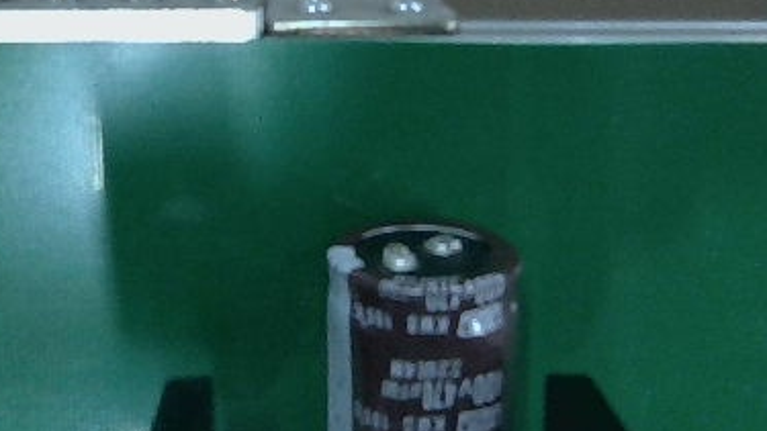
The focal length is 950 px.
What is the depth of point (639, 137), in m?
0.165
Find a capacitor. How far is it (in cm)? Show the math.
Pixel: (422, 293)
Endpoints: (328, 398), (510, 398)
Size in pixels = 510 - 328 = 182 px
Real size ≈ 3.0 cm
Distance from the camera = focal length × real size / size in pixels = 950 × 3.0 / 182 = 15.7 cm
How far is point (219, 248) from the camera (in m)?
0.168
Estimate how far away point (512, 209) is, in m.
0.168
